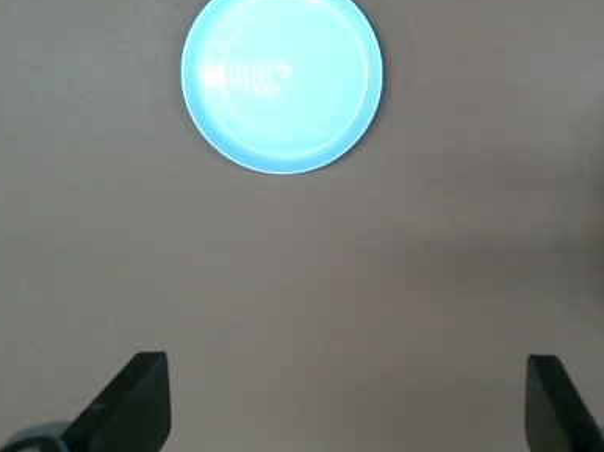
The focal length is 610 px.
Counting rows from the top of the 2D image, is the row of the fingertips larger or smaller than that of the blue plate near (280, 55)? larger
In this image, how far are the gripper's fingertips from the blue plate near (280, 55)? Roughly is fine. around 45 cm
